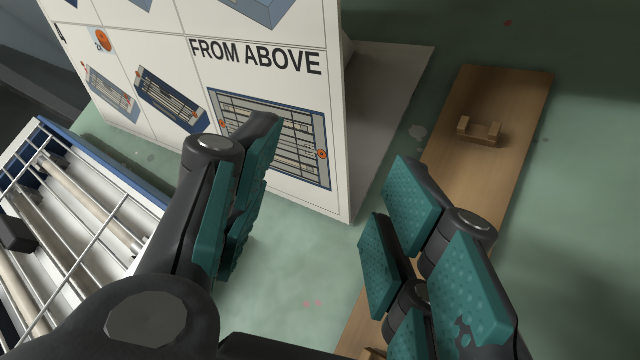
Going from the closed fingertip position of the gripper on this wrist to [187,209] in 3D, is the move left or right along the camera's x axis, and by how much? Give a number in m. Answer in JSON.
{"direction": "left", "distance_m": 0.027}

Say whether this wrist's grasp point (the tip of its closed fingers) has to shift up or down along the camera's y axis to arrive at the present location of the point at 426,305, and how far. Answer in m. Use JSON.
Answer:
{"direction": "down", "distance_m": 0.029}

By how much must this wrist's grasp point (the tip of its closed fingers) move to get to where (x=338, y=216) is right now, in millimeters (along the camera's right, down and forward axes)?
(14, 20, 134)

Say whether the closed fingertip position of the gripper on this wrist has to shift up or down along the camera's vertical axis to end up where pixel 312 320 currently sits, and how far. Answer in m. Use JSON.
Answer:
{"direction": "down", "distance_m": 0.098}

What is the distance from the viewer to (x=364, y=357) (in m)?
0.198

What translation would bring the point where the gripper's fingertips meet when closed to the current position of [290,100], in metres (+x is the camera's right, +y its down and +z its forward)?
(-0.022, -0.065, 0.092)

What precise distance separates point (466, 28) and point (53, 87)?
196.9 cm

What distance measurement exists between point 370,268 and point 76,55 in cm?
45.9

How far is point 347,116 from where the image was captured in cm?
31.1

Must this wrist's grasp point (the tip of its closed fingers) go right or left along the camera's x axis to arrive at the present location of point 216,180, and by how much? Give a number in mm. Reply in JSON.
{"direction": "left", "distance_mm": 24}

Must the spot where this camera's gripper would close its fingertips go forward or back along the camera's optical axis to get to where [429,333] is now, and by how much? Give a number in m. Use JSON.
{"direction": "back", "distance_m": 0.038}

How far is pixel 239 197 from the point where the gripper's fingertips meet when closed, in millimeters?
42

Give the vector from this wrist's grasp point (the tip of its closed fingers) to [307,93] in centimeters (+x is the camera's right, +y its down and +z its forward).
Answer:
(-1.0, -6.7, 7.9)

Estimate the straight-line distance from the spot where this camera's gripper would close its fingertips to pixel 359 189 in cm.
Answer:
14.8

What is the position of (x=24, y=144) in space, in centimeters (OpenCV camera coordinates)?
(-39.5, -4.8, 42.5)

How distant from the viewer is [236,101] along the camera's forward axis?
0.842ft

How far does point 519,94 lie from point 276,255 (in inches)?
9.41

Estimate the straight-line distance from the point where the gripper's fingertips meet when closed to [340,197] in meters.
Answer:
0.120

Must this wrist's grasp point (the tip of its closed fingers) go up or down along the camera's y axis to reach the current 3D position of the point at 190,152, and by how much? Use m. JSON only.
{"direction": "up", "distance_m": 0.017}

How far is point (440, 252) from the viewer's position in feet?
0.304
